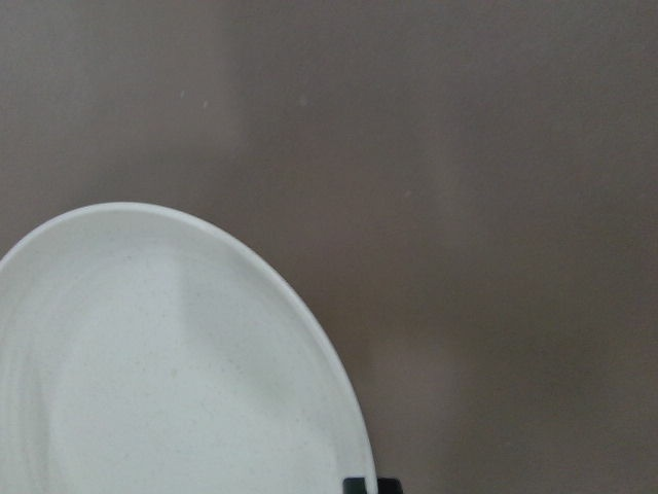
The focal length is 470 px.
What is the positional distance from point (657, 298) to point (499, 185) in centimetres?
7.5

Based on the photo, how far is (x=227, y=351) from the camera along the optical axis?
19.0cm

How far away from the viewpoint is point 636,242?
185 millimetres

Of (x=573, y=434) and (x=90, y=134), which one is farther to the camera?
(x=90, y=134)

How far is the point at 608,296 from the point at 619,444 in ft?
0.204

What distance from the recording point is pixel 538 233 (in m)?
0.196

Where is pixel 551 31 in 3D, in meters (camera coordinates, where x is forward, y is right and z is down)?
(0.186, 0.088, -0.084)

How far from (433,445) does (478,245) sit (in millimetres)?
94

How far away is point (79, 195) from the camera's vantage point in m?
0.265

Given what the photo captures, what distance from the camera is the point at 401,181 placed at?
0.210 meters

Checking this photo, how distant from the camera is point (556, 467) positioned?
0.204m

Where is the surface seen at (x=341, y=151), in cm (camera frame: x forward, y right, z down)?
(21.7, 0.6, -4.3)

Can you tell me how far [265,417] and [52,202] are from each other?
0.184 m

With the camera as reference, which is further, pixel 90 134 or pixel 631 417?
pixel 90 134

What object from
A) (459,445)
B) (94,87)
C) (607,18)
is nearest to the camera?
(607,18)

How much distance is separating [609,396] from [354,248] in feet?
0.403

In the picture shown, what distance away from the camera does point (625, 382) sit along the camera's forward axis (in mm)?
192

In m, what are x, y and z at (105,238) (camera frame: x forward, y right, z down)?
(0.196, -0.093, -0.003)

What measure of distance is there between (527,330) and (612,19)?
127mm

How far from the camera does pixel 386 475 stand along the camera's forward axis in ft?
0.735

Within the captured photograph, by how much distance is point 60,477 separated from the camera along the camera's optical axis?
0.221 metres

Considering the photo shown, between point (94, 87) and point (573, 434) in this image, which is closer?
point (573, 434)

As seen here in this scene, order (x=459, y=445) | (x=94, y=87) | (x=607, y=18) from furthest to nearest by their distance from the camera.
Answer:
1. (x=94, y=87)
2. (x=459, y=445)
3. (x=607, y=18)
